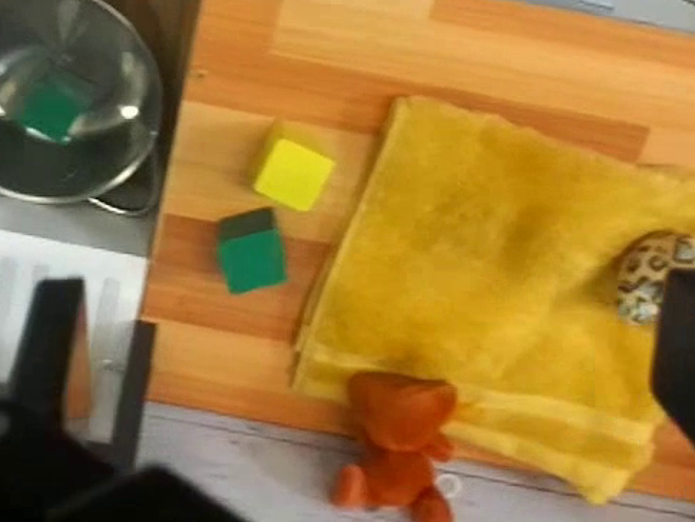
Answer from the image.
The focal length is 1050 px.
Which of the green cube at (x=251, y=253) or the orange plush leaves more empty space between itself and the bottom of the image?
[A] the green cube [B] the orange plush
A
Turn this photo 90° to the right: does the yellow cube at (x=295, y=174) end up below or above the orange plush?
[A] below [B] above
B
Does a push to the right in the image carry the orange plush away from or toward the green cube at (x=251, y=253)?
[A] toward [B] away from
B
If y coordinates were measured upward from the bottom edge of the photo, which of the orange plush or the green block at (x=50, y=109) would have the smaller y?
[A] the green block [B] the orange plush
B
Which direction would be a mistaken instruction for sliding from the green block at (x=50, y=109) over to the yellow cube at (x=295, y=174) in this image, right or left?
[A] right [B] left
B
